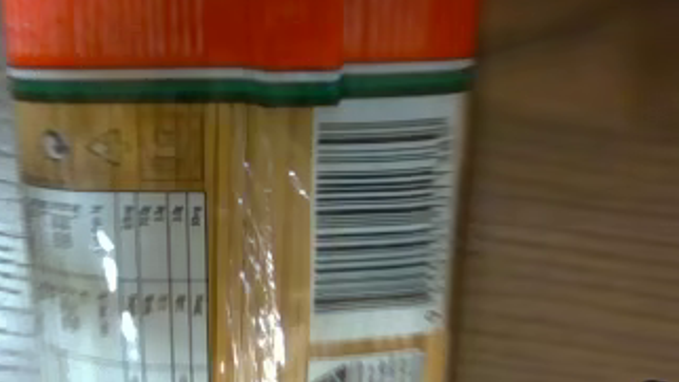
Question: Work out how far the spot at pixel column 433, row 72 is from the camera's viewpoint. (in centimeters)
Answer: Around 12.0 cm

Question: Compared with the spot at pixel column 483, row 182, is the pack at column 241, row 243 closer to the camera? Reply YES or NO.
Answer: YES

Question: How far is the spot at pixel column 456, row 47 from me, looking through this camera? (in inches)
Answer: Around 4.8 in

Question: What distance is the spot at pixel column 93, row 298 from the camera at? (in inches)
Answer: Around 4.6 in

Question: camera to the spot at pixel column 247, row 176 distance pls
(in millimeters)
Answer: Around 116 mm

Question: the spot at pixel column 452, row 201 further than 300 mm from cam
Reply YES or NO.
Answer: NO

